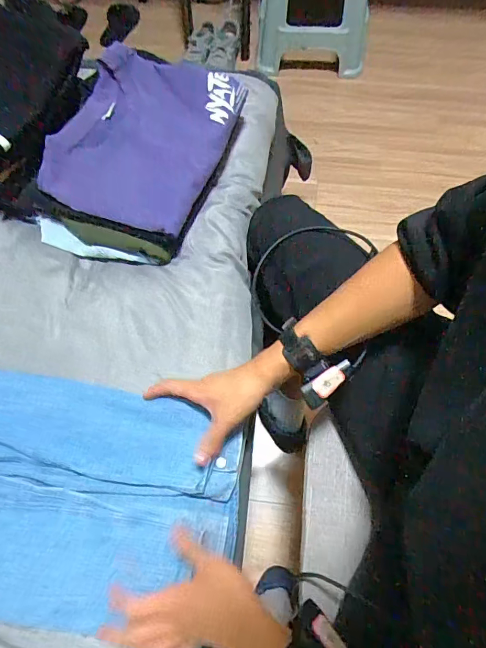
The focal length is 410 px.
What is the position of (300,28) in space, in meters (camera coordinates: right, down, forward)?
(0.230, -1.185, 1.660)

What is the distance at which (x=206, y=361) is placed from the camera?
0.602m

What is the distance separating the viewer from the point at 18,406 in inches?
21.52

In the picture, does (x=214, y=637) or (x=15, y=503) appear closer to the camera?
(x=214, y=637)

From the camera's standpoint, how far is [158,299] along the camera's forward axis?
2.065ft

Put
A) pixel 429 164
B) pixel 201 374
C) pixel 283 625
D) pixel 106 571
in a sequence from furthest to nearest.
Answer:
pixel 429 164
pixel 201 374
pixel 106 571
pixel 283 625

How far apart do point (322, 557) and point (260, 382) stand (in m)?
0.263

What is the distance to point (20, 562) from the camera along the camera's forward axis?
18.99 inches

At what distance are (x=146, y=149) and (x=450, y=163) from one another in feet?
4.594

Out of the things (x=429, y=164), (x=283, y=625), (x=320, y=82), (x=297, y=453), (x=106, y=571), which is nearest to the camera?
(x=283, y=625)

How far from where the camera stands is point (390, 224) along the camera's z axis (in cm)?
138.2

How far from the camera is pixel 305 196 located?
4.647ft

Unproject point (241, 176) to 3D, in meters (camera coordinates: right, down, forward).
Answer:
(-0.002, -0.255, 0.715)

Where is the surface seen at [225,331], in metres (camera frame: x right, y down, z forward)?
(-0.026, 0.011, 0.619)

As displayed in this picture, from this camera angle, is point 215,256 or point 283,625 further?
point 215,256

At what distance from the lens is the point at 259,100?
760 mm

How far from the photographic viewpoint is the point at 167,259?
0.653 m

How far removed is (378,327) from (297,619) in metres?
0.310

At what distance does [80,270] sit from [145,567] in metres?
0.435

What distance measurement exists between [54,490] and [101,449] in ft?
0.226

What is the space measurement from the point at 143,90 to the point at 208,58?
1334 millimetres

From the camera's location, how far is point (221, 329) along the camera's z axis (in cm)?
61.8

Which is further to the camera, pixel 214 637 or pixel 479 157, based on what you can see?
pixel 479 157
